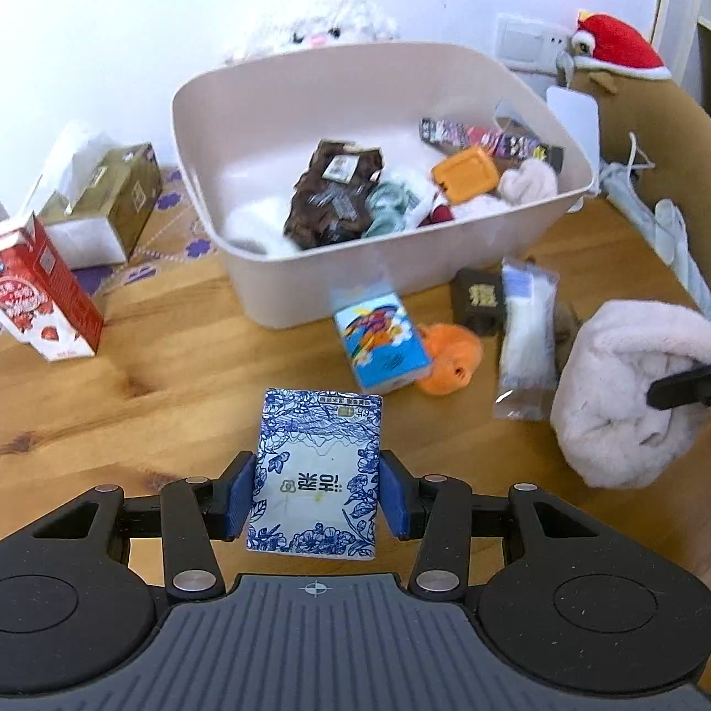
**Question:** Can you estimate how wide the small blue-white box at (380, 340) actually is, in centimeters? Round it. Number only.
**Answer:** 5

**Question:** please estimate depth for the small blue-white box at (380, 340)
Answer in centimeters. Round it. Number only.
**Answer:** 27

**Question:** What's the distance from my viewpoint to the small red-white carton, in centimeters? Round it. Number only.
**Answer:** 21

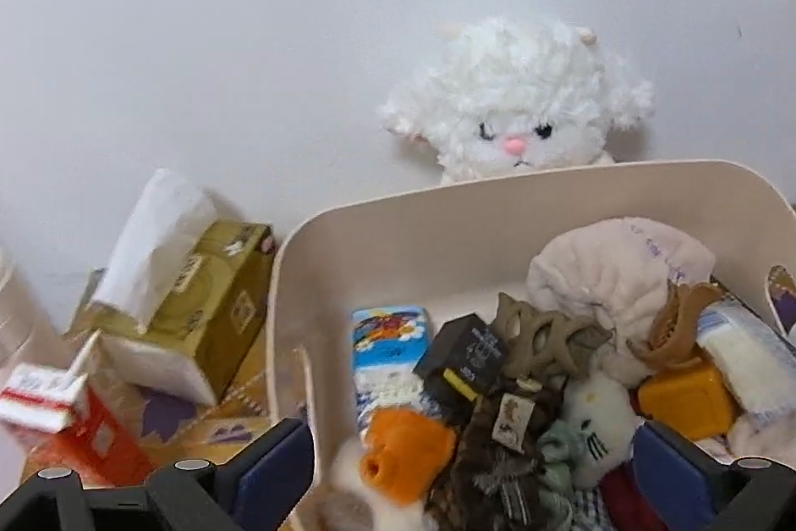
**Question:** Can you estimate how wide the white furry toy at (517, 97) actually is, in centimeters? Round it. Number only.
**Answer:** 9

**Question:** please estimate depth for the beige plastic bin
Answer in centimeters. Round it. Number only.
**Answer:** 38

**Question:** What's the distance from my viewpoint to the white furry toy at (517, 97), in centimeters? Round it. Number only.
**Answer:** 35

